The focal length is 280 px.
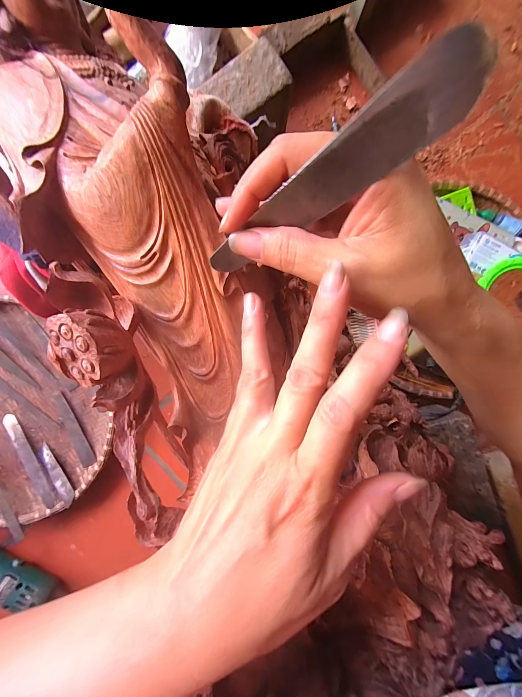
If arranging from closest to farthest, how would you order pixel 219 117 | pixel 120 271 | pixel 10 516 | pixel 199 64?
1. pixel 120 271
2. pixel 219 117
3. pixel 199 64
4. pixel 10 516

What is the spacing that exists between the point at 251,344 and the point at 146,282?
0.091m

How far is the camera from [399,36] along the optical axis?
1.442 ft

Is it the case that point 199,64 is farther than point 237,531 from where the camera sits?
Yes

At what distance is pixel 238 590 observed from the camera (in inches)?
4.28

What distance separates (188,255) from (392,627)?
354mm

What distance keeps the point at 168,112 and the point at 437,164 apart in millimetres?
484

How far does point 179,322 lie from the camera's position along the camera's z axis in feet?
0.642

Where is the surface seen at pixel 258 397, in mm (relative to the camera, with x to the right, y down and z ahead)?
(-1, 25, 143)

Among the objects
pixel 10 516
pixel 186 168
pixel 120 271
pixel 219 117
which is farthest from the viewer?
pixel 10 516

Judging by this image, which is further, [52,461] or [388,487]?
[52,461]

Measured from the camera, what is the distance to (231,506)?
120 millimetres

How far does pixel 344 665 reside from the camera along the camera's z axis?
258 mm

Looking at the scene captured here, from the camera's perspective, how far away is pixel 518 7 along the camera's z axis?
0.436 metres

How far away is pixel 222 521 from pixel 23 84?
0.274 m

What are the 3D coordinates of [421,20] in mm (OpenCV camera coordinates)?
(252, -515, 437)

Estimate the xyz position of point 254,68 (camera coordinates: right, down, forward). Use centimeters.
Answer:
(-0.8, -31.3, 31.1)

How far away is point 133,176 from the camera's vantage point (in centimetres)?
15.6

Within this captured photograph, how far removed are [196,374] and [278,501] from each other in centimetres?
12.1

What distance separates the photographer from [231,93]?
31.3 centimetres

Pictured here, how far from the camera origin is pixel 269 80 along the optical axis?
31.4 centimetres

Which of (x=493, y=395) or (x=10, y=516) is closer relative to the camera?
(x=493, y=395)

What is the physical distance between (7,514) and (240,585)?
0.517 metres
